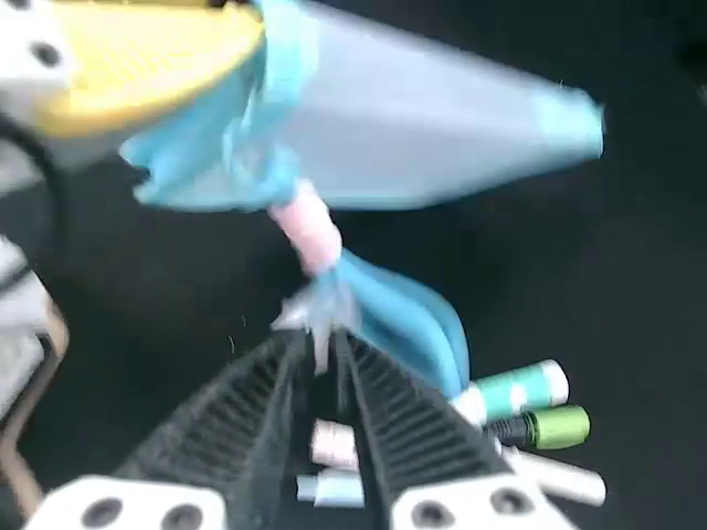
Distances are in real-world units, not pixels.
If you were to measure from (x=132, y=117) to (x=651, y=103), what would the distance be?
0.41 meters

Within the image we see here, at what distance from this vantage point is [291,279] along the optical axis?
32.0cm

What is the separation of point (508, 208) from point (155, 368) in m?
0.25

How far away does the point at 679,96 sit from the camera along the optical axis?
1.303 feet

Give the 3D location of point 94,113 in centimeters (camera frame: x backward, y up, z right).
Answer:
(-9.2, 2.7, -4.6)

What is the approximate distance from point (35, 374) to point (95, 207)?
10.2cm

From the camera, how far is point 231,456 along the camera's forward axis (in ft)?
0.28

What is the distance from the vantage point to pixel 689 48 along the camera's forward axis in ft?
1.34

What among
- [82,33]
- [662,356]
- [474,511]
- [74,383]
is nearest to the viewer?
[474,511]

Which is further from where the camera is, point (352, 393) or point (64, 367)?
point (64, 367)

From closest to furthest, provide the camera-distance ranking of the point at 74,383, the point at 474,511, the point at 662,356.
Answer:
the point at 474,511
the point at 74,383
the point at 662,356

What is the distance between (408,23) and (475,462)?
347 mm

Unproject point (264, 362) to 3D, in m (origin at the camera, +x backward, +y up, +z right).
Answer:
(-0.113, -0.024, -0.019)

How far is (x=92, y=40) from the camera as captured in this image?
96 millimetres

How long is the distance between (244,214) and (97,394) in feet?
0.44

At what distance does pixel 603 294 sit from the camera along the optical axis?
0.35 m

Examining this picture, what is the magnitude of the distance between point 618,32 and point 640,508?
35.2 cm

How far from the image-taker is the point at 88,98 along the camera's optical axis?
0.300 ft

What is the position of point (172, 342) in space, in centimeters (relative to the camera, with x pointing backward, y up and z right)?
(-30.0, -5.1, -10.4)

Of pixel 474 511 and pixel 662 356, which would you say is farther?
pixel 662 356

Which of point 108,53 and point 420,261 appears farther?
point 420,261

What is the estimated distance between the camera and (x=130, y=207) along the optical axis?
0.31 meters

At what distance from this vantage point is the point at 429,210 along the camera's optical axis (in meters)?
0.34
